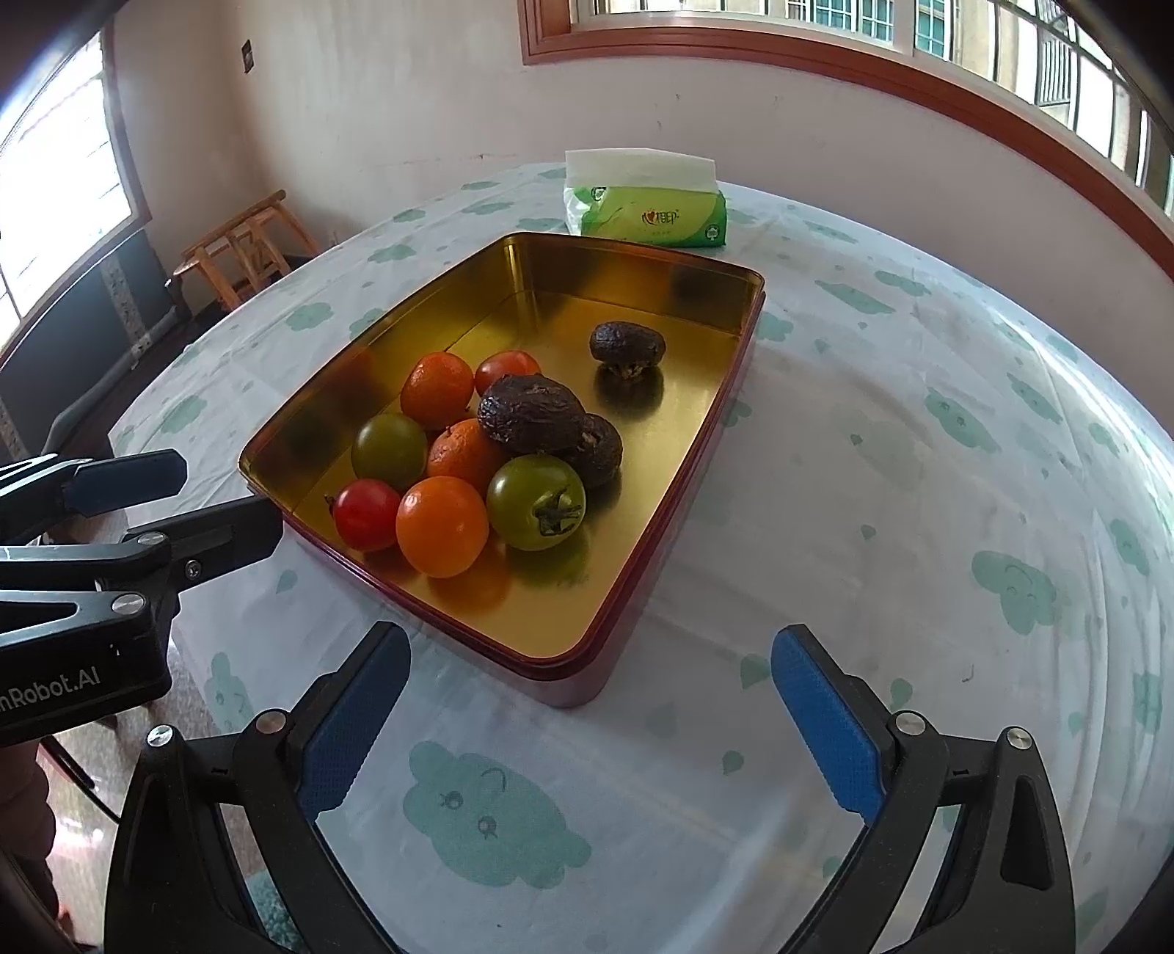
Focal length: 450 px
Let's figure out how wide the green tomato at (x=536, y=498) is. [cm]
I'd estimate 3.6 cm.
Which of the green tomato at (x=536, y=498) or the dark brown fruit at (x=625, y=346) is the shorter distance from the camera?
the green tomato
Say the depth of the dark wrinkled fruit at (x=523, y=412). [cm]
The dark wrinkled fruit at (x=523, y=412) sits about 16.5 cm away.
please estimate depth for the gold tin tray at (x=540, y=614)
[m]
0.163 m or so.
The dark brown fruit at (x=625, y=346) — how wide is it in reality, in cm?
3.8 cm, roughly.
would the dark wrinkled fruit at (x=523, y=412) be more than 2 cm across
Yes
